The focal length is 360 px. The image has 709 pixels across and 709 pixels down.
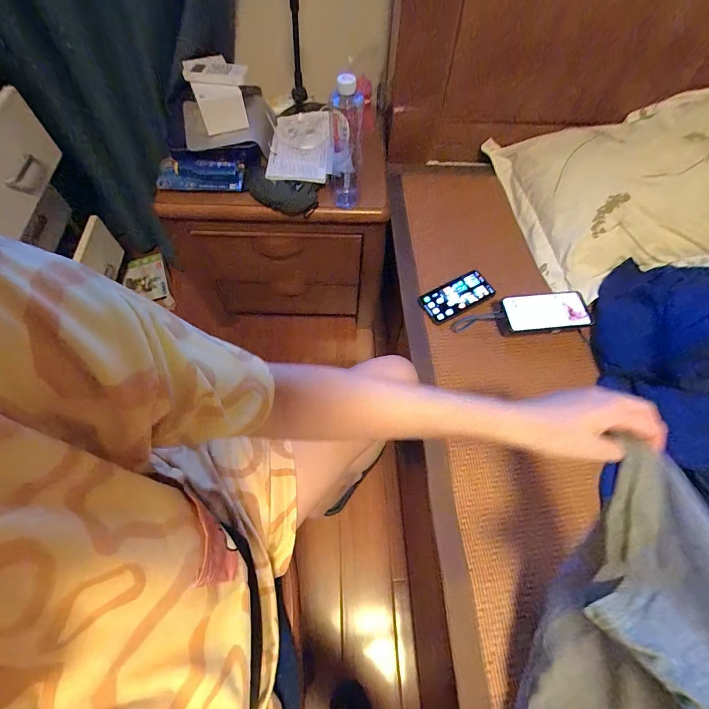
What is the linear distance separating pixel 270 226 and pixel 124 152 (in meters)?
0.323

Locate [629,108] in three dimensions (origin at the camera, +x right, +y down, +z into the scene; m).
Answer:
(0.662, -0.592, 0.874)

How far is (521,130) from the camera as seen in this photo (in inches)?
36.01

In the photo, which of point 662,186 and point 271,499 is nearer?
point 271,499

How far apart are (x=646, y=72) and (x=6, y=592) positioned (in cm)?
127.1

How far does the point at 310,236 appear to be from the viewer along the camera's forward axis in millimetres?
865

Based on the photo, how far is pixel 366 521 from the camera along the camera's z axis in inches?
42.30

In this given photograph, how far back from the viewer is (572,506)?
1.881ft

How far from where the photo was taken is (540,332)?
28.07 inches

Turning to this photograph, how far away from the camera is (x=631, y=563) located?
12.88 inches

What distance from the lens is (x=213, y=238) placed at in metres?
0.874

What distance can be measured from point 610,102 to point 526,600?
1.065 meters

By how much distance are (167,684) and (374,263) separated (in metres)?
0.887

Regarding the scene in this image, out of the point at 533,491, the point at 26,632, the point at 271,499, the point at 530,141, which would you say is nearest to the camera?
the point at 26,632

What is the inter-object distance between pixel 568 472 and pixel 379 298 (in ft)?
2.249

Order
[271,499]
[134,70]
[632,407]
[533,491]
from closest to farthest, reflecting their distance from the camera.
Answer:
[632,407]
[271,499]
[533,491]
[134,70]

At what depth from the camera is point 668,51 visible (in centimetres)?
77.8

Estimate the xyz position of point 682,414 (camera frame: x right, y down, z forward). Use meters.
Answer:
(0.518, 0.095, 0.573)

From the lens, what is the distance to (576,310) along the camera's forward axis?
695 mm

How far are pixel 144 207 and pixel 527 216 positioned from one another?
0.896m

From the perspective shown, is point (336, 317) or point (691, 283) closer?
point (691, 283)

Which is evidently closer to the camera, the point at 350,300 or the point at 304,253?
the point at 304,253

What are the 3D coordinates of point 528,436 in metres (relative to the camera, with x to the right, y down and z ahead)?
(0.163, 0.076, 0.340)
